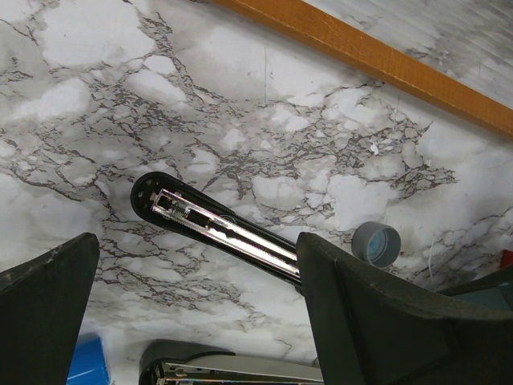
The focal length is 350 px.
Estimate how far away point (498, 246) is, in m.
0.315
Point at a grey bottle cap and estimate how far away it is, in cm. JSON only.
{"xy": [376, 240], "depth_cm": 25.4}
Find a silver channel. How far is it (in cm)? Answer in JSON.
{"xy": [279, 258], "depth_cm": 21.7}
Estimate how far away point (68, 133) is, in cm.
18.9
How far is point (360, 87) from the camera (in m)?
0.244
